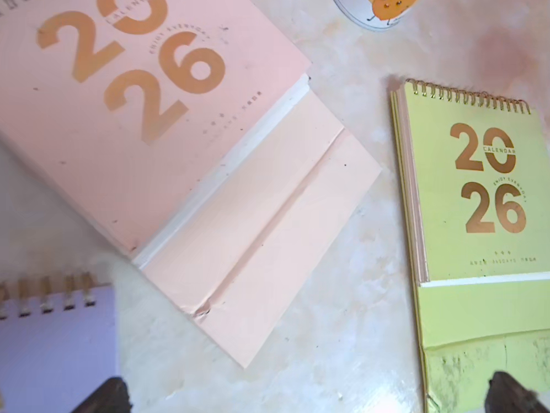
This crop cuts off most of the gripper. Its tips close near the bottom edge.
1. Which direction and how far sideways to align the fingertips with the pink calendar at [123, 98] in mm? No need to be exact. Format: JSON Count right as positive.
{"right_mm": -95}
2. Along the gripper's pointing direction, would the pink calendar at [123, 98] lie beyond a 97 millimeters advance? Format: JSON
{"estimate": true}
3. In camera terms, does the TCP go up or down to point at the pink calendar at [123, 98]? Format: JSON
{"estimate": "up"}
